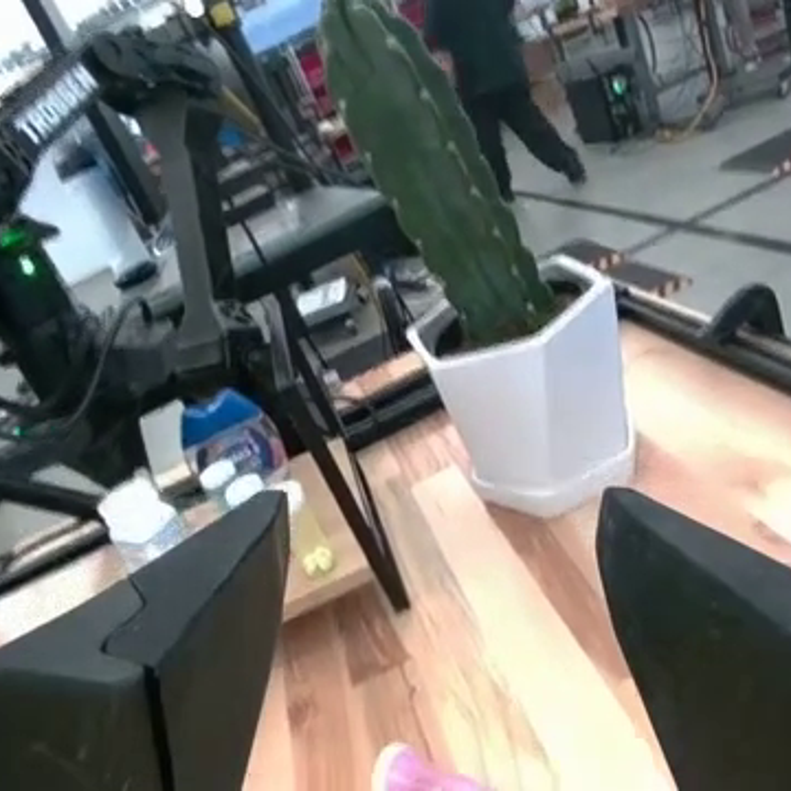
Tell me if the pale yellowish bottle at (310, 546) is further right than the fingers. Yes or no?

no

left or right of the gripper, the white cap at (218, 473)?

left

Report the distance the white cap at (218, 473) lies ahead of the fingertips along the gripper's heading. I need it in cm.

38 cm

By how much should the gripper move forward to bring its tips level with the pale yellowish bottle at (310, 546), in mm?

314 mm

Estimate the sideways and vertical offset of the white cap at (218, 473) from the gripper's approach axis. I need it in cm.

13 cm to the left, 18 cm down

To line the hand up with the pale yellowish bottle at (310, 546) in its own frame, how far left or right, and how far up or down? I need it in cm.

6 cm to the left, 20 cm down

